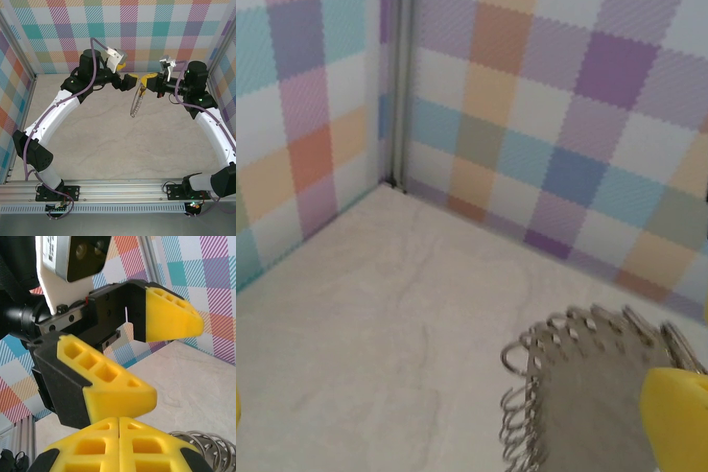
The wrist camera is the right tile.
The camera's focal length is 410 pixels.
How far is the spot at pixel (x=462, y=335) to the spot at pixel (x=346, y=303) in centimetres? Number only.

16.9

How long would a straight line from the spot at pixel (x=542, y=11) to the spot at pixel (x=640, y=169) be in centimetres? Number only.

27.0

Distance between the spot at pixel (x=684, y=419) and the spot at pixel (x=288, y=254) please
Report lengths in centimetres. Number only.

65.3

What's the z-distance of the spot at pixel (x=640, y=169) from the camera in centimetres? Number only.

64.0

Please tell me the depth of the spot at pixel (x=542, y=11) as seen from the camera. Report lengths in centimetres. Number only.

57.9

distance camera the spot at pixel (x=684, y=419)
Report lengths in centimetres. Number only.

8.2

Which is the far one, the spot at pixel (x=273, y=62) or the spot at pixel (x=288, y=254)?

spot at pixel (x=288, y=254)

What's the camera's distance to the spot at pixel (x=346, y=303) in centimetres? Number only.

57.1

